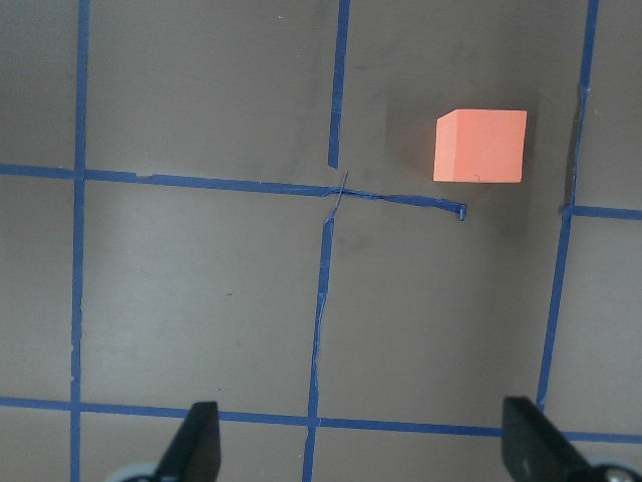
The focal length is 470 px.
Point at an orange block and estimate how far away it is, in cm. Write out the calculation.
Pixel: (479, 143)
Opposite edges: (435, 144), (522, 147)
Size in pixels = sqrt((522 - 435)^2 + (147 - 144)^2) = 87 px
Physical size ≈ 7.9 cm
Distance from the camera = focal length * physical size / size in pixels = 470 * 7.9 / 87 = 42.7 cm
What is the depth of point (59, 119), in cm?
44.3
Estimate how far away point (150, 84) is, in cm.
44.1
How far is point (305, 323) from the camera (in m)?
0.47
